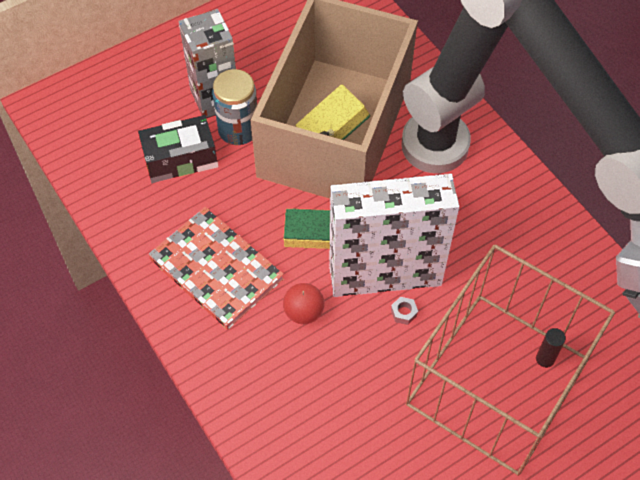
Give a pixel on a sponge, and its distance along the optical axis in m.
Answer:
(307, 228), 1.737 m

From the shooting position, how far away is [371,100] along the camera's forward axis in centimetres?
191.4

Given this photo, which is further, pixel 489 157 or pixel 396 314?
pixel 489 157

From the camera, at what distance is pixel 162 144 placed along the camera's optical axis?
178.5cm

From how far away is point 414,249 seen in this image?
1.597 m

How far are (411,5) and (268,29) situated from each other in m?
1.169

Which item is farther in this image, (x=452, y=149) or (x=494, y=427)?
(x=452, y=149)

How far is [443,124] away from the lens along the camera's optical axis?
5.582ft

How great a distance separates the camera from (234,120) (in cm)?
179.3

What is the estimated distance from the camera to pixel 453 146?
1.822 metres

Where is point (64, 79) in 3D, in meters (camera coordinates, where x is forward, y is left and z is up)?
(1.943, 0.488, 0.306)

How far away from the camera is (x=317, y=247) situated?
1.751m

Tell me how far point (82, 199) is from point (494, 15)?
81.2 centimetres

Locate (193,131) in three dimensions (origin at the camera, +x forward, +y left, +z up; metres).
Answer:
(1.799, 0.224, 0.192)

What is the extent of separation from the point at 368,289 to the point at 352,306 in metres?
0.039

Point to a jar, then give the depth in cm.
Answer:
[234,106], 176.4 cm

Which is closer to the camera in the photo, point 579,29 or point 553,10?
point 553,10

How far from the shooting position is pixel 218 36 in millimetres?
1745

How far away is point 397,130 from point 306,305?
429mm
